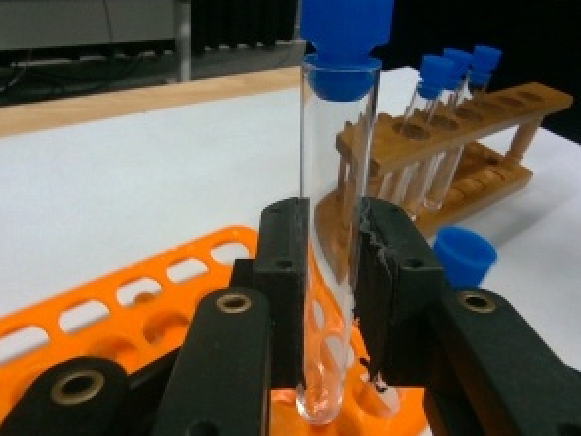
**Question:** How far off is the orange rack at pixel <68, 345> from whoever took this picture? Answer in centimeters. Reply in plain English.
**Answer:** From where the picture was taken, the orange rack at pixel <68, 345> is about 15.2 centimeters away.

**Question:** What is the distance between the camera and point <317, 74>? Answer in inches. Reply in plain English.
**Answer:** From the lens, point <317, 74> is about 2.6 inches away.

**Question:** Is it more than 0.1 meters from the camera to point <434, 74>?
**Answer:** yes

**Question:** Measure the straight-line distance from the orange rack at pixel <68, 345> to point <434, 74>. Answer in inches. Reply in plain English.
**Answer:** The Euclidean distance from the orange rack at pixel <68, 345> to point <434, 74> measures 8.3 inches.

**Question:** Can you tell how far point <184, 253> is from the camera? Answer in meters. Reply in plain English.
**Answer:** Point <184, 253> is at a depth of 0.195 meters.

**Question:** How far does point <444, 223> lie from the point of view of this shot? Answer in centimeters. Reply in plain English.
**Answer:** Point <444, 223> has a depth from the camera of 31.7 centimeters.

